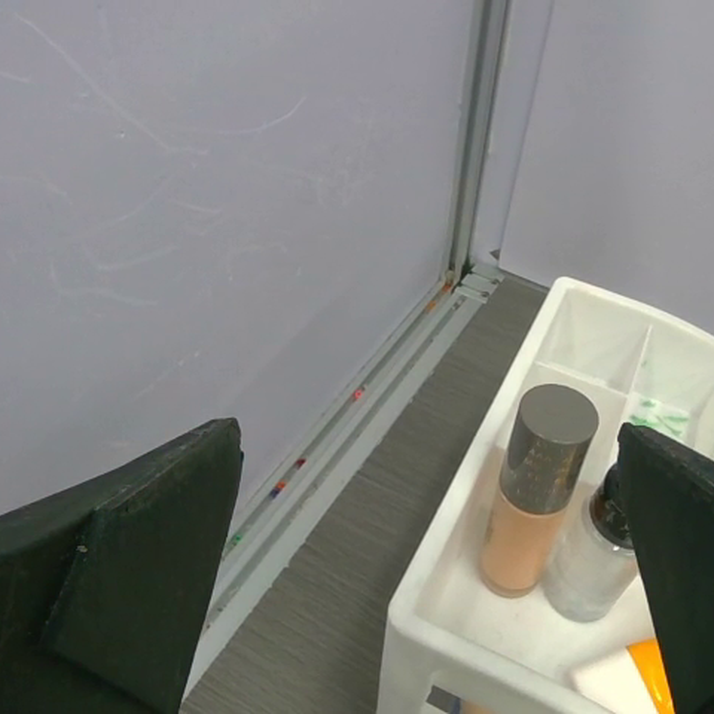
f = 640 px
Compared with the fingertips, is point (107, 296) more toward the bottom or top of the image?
Point (107, 296) is nearer the top of the image than the fingertips.

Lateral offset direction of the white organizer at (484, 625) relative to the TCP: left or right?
right

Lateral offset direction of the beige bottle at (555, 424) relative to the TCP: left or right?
right

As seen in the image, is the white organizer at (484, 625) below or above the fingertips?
In the image, the white organizer at (484, 625) is below the fingertips.

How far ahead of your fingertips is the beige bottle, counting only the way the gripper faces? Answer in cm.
About 5.0 centimetres, forward only.

